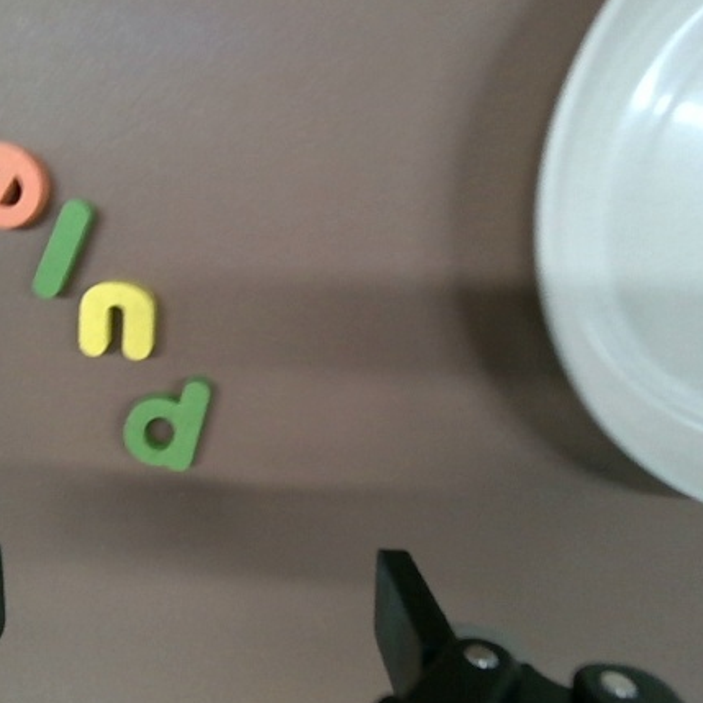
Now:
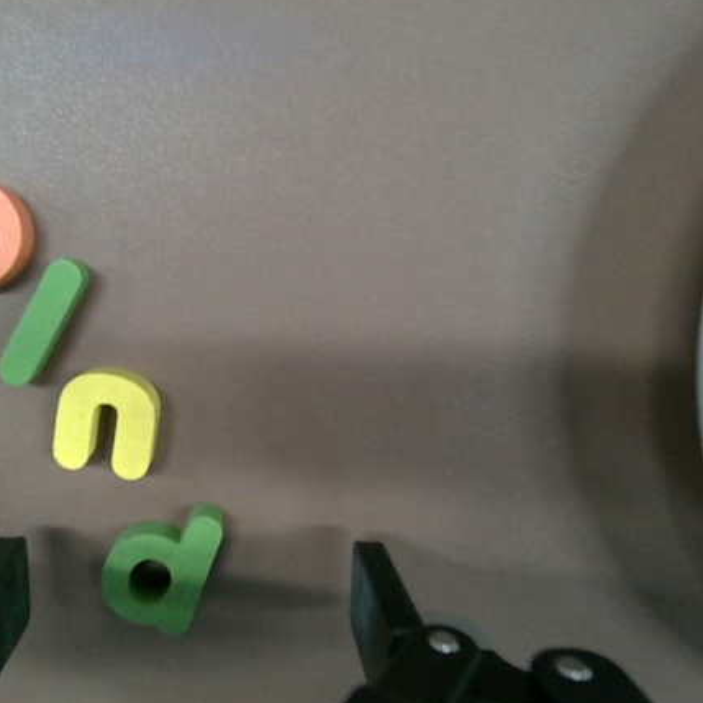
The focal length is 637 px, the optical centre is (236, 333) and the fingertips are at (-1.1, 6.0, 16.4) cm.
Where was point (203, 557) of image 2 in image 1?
[197, 412]
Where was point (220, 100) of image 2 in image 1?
[179, 69]
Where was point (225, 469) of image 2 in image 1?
[208, 348]
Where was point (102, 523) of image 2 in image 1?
[120, 394]
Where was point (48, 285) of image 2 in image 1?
[64, 221]
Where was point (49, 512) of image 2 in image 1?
[80, 390]
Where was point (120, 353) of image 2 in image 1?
[122, 267]
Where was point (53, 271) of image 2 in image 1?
[66, 209]
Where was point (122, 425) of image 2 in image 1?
[128, 320]
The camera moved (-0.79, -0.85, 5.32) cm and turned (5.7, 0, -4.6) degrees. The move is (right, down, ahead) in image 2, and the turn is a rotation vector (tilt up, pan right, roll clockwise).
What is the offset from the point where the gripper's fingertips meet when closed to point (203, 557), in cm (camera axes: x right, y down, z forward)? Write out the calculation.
In image 1: (197, 412)
Lens distortion: small
Corrected for the turn = (197, 412) rotated by (-5.7, 0, 4.6) degrees = (187, 474)
Shift in y = 474 − 557 = -83 px
Pixels from centre = 474 − 333 = 141 px
Depth = (focal length × move down − pixels from centre × move ahead) / shift = (637 × (-0.85) − 141 × 5.32) / (-83) = (-541.45 − 750.12) / (-83) = -1291.57 / (-83) = 15.6 cm
Right of the camera = (x − centre x) × depth / focal length = (203 − 236) × 15.6 / 637 = -0.8 cm
Down from the camera = (y − centre y) × depth / focal length = (557 − 333) × 15.6 / 637 = 5.5 cm
Offset = (right, down, depth) − fingertips = (-0.8, 5.5, 15.6) − (-1.1, 6.0, 16.4) = (0.3, -0.5, -0.8) cm
Is that point where the fingertips would close? yes
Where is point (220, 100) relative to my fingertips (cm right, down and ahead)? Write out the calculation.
In image 1: (179, 69)
Lens distortion: small
Corrected for the turn = (179, 69) rotated by (-5.7, 0, 4.6) degrees = (199, 137)
Shift in y = 137 − 100 = 37 px
Pixels from centre = 137 − 333 = -196 px
Depth = (focal length × move down − pixels from centre × move ahead) / shift = (637 × (-0.85) − (-196) × 5.32) / 37 = (-541.45 − (-1042.72)) / 37 = 501.27 / 37 = 13.5 cm
Right of the camera = (x − centre x) × depth / focal length = (220 − 236) × 13.5 / 637 = -0.3 cm
Down from the camera = (y − centre y) × depth / focal length = (100 − 333) × 13.5 / 637 = -4.9 cm
Offset = (right, down, depth) − fingertips = (-0.3, -4.9, 13.5) − (-1.1, 6.0, 16.4) = (0.8, -10.9, -2.9) cm
Is that point where the fingertips would close? no
